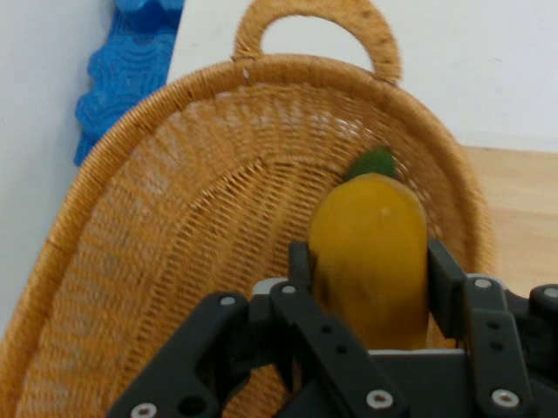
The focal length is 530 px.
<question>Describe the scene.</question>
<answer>A black gripper holds a smooth, rounded yellow-orange item over a woven wicker basket with a loop handle. Part of something green shows just behind the item. A bright blue object sits at the upper left, and there are white and light wood surfaces around the basket.</answer>
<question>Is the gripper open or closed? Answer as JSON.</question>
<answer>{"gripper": "closed around an object"}</answer>
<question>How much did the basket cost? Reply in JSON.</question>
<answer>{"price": null, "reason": "can't tell from the photo"}</answer>
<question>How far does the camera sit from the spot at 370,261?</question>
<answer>The distance between the lens and the spot at 370,261 is 172 millimetres.</answer>
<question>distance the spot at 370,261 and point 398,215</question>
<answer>The 3D distance between the spot at 370,261 and point 398,215 comes to 20 millimetres.</answer>
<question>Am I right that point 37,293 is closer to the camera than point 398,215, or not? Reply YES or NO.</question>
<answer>NO</answer>
